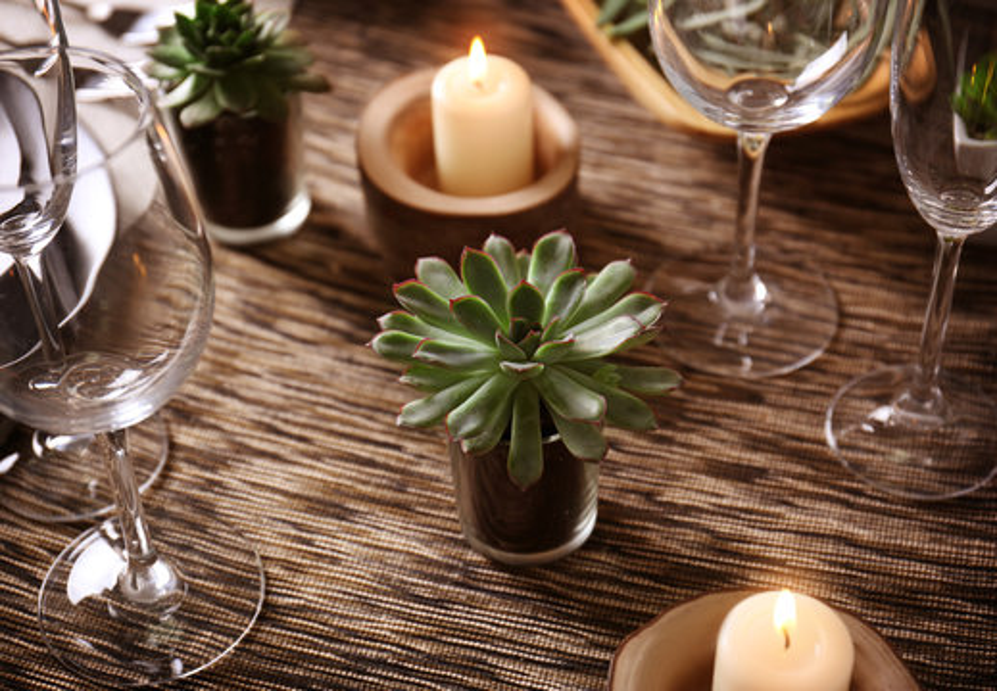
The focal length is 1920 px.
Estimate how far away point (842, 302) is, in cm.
78.0
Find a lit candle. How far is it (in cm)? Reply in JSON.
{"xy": [483, 125], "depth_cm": 76.3}
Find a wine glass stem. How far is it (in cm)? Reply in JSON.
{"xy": [744, 231], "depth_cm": 76.5}
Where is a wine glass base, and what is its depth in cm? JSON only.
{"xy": [746, 329], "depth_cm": 77.5}
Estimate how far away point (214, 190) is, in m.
0.792
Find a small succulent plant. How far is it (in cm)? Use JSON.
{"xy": [525, 350], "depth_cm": 64.9}
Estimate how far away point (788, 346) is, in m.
0.764
